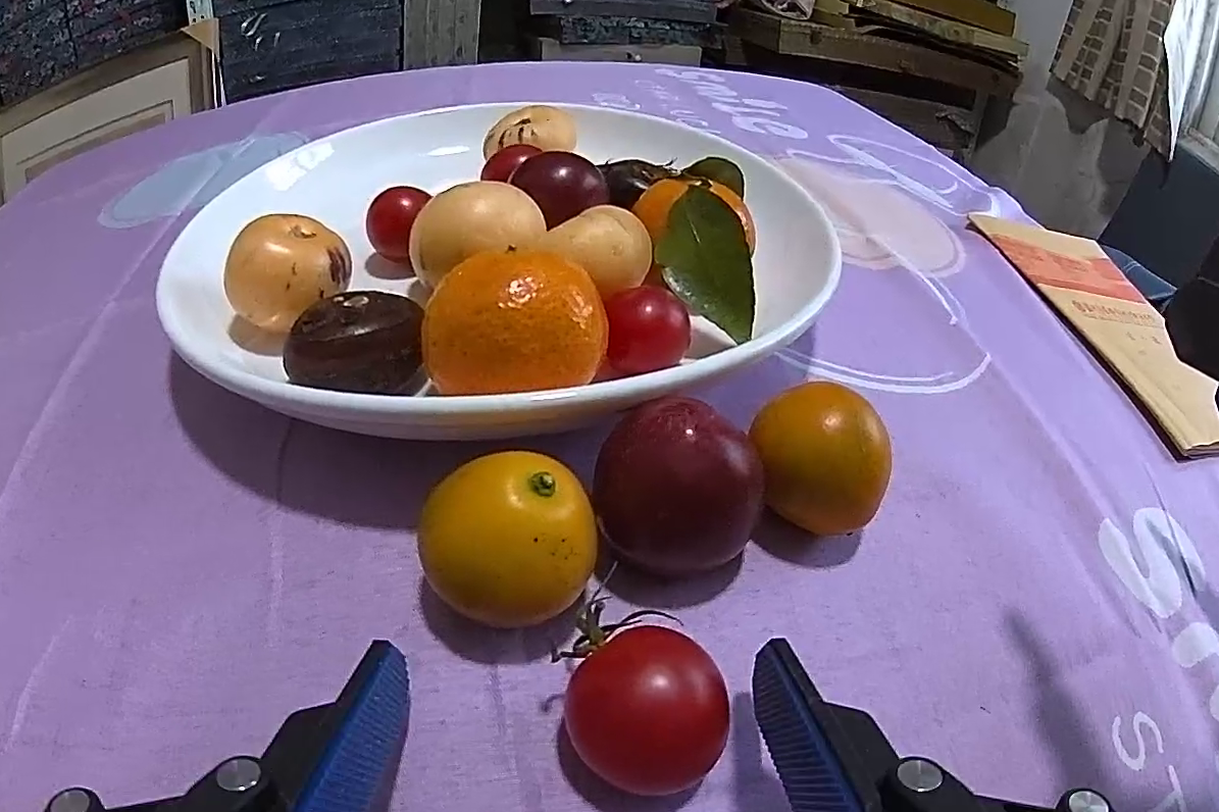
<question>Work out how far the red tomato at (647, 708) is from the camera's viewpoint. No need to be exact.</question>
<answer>Approximately 10 centimetres</answer>
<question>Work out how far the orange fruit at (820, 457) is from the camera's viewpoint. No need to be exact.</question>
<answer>Approximately 14 centimetres</answer>
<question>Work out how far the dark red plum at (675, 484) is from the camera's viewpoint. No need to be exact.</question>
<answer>Approximately 13 centimetres</answer>
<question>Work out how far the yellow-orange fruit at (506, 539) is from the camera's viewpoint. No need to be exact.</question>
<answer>Approximately 12 centimetres</answer>
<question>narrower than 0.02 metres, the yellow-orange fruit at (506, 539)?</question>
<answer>Nope</answer>
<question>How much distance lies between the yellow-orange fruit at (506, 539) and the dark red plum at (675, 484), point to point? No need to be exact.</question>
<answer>Approximately 4 centimetres</answer>
